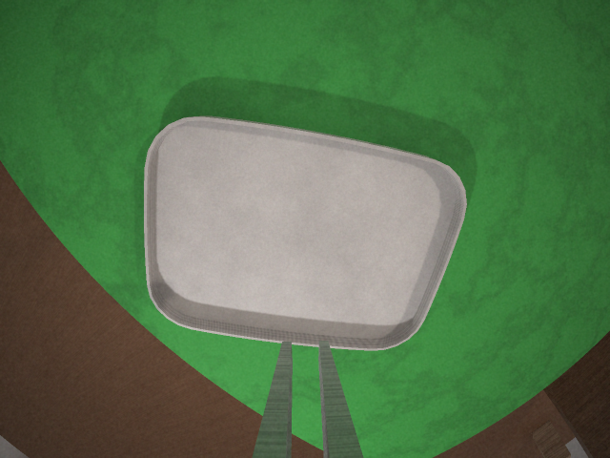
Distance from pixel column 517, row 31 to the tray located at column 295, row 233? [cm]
22.5
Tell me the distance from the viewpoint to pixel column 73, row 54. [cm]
15.7
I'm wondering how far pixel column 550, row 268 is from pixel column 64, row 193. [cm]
43.4
